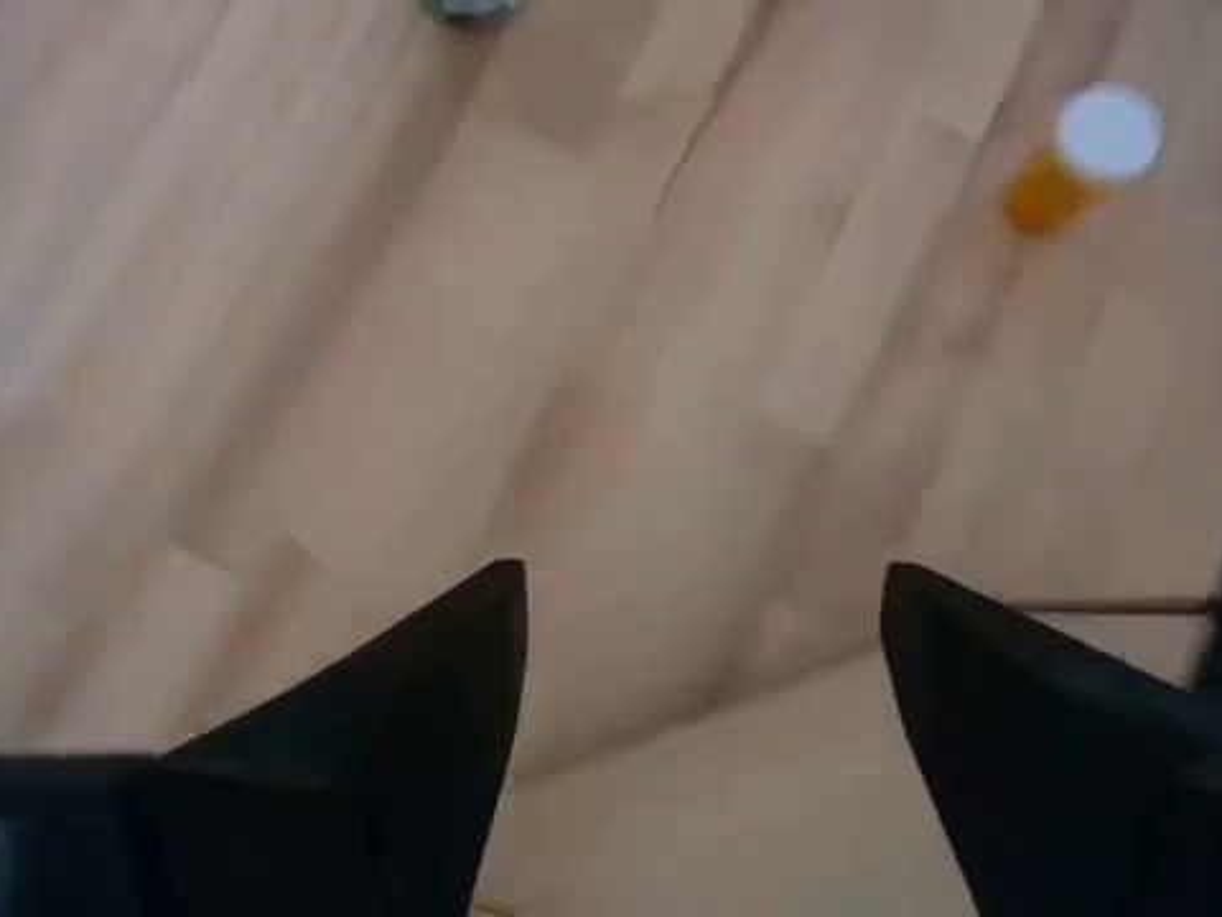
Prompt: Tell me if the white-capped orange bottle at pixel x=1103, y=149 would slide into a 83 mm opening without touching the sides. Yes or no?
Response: Yes.

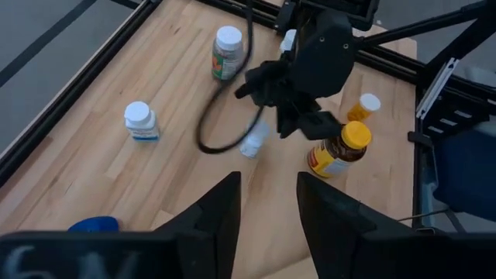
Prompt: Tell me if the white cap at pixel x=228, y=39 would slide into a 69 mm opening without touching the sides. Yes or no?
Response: Yes.

